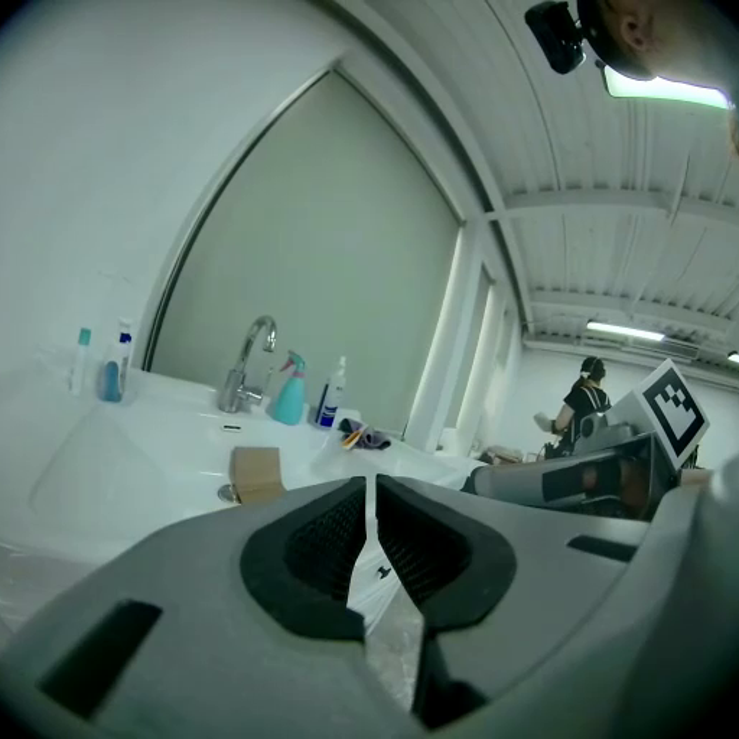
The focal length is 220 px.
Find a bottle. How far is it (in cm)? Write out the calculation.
Location: (290, 404)
Opposite edges: (285, 424), (299, 356)
Size in pixels = √((299 - 285)² + (424 - 356)²) = 69 px
Real size ≈ 19.7 cm
Distance from the camera = focal length × real size / size in pixels = 220 × 19.7 / 69 = 62.8 cm
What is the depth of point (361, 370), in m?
1.169
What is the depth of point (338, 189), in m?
0.852
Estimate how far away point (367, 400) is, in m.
1.244
